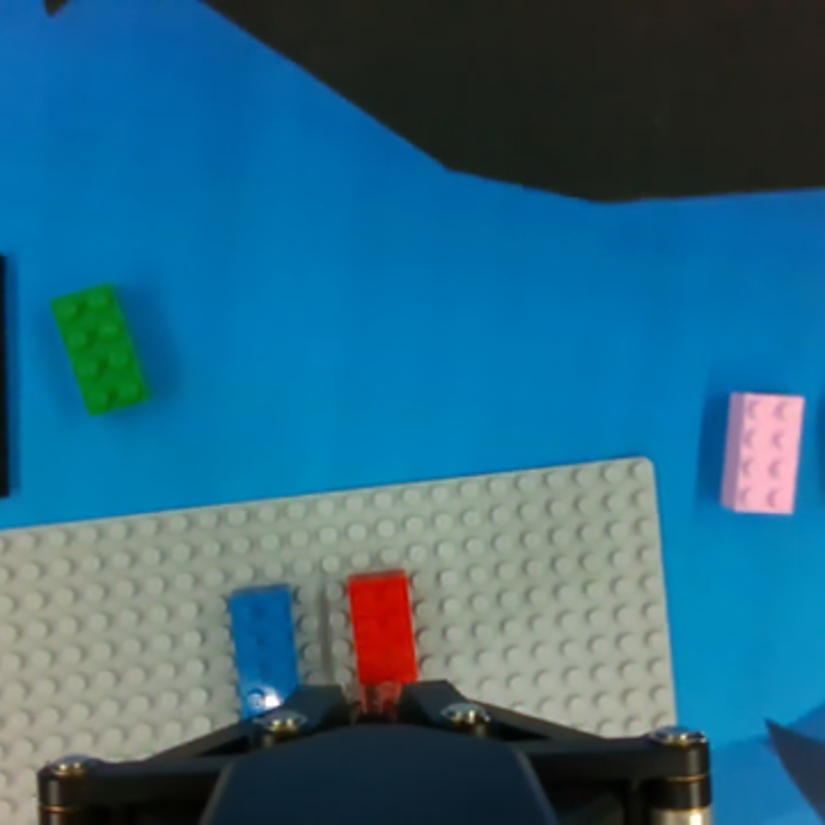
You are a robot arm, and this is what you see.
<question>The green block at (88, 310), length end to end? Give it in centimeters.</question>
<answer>3.1 centimeters.</answer>
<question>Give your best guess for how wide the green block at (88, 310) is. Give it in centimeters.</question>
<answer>1.7 centimeters.</answer>
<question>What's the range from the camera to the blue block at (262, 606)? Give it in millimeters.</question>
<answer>275 millimeters.</answer>
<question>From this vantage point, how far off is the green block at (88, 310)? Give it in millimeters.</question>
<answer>270 millimeters.</answer>
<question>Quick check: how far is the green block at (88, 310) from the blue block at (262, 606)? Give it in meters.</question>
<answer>0.090 meters.</answer>
